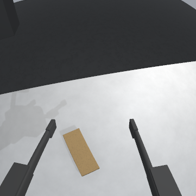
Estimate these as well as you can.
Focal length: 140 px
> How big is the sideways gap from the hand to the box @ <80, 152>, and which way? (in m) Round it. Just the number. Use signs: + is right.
-0.04
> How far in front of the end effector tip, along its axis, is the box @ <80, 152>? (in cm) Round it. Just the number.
11
